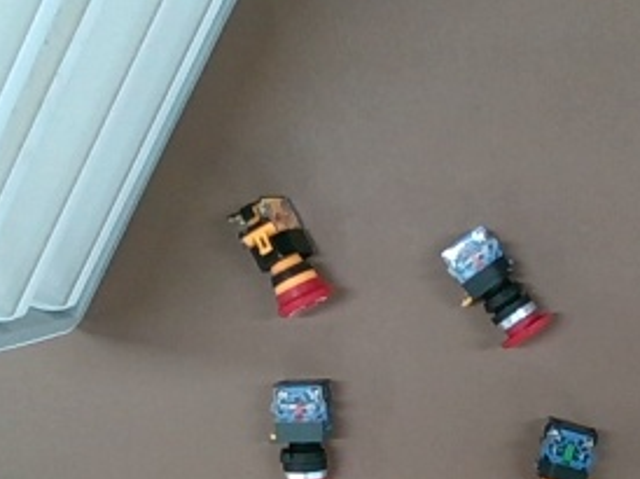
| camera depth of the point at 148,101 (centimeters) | 59.6 |
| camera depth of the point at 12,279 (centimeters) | 54.7 |
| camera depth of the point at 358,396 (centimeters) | 62.1 |
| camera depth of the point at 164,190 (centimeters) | 64.3 |
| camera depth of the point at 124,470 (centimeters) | 65.5 |
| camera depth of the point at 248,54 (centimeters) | 62.9 |
